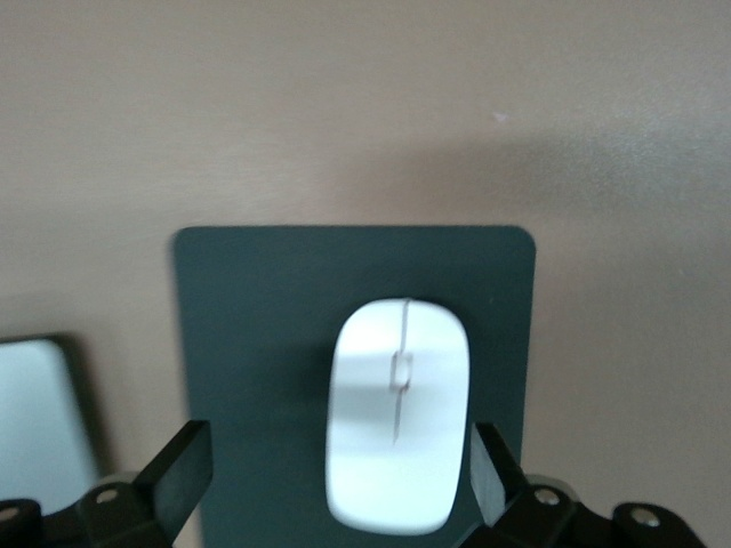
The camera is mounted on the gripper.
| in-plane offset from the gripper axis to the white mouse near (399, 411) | 2 cm to the right, 0 cm up |
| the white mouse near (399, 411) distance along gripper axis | 2 cm |
